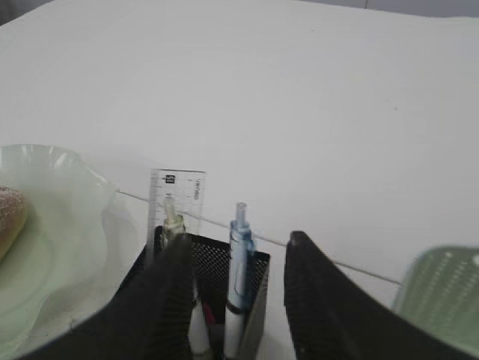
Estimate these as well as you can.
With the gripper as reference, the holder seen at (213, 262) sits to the left.
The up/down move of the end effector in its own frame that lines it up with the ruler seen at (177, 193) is 2.6 cm down.
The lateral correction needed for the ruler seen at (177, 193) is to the left.
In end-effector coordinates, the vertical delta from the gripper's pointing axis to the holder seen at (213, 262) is 7.6 cm down.
